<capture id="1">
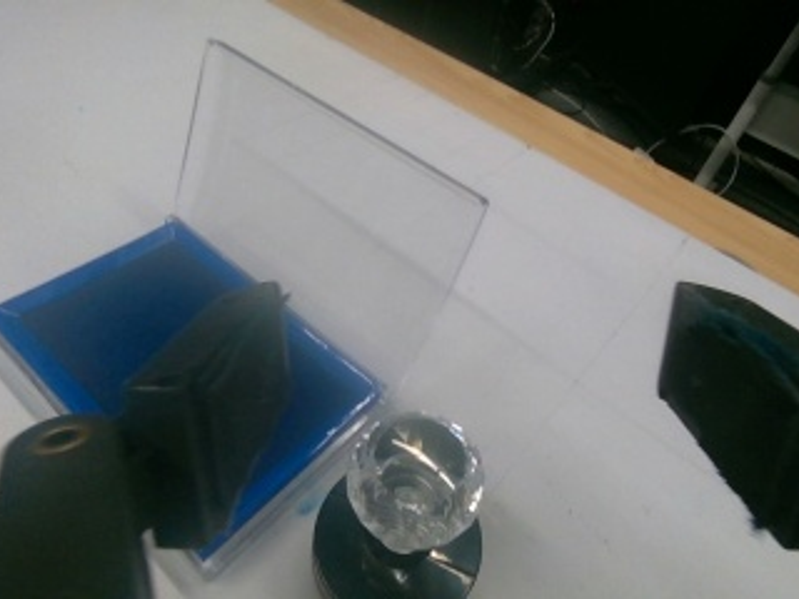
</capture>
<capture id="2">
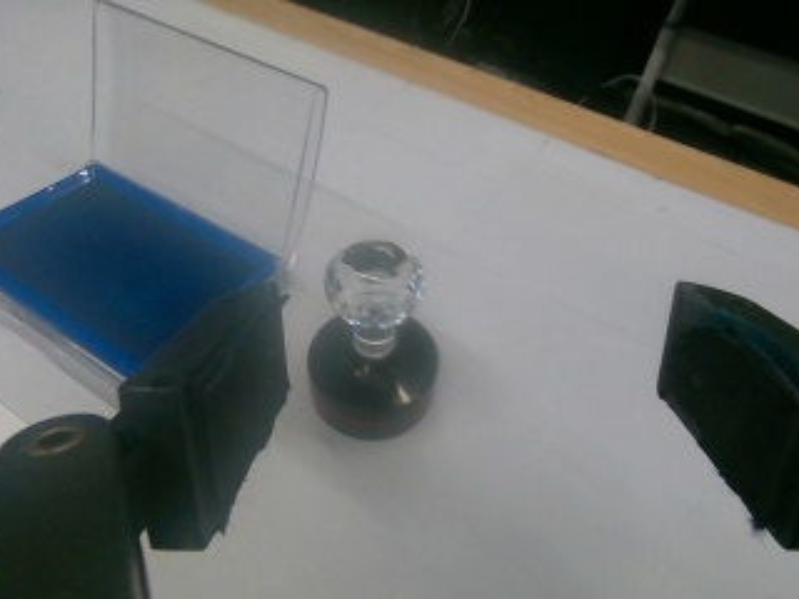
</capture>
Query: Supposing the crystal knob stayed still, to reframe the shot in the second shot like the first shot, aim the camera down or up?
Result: up
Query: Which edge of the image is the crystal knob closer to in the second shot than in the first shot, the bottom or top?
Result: top
